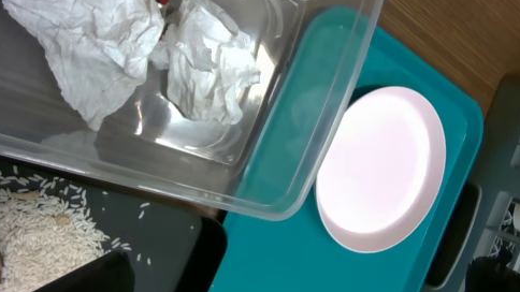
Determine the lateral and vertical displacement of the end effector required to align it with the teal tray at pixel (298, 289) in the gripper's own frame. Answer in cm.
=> left: 0.2, then down: 23.4
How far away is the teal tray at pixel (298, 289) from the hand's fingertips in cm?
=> 30.9
